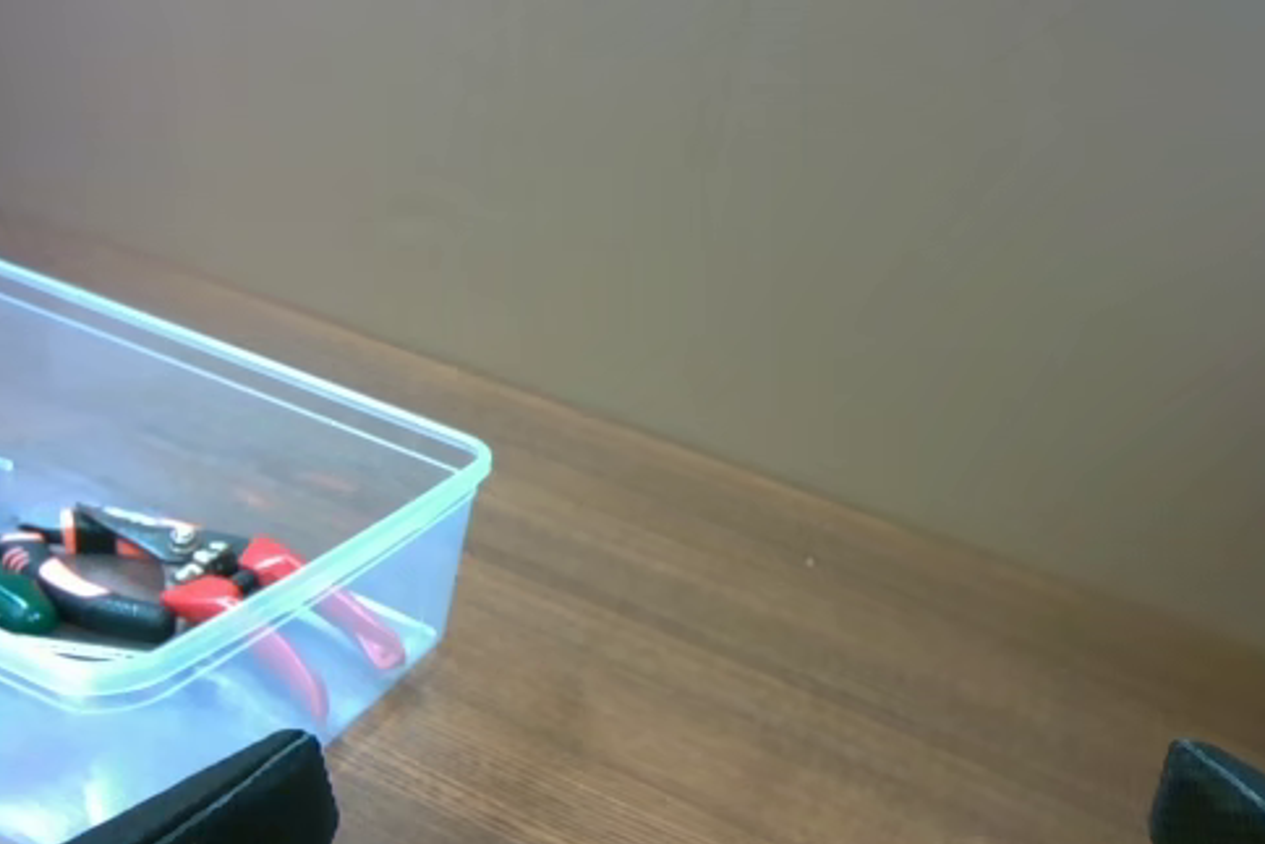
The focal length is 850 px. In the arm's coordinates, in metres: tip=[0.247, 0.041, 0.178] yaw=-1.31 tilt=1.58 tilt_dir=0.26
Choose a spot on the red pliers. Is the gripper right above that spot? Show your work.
Red pliers: pixel (223, 565)
Where the gripper would land: below the image
Gap right in the image ≈ -0.191 m
Gap up in the image ≈ 0.242 m
Image right, in the arm's axes = (cos(yaw), sin(yaw)) = (cos(-1.31), sin(-1.31)) = (0.258, -0.966)
Image up, in the arm's axes = (-sin(yaw), cos(yaw)) = (0.966, 0.258)
Move = gap right · image right + gap up · image up = -0.191 · (0.258, -0.966) + 0.242 · (0.966, 0.258) = (0.184, 0.247) m
Target = tip + move = (0.247, 0.041) + (0.184, 0.247) = (0.431, 0.288) m
Distance to move = √(0.184² + 0.247²) = 0.308 m
Lined up (within 0.02 m)? 0.308 ≥ 0.02, so no
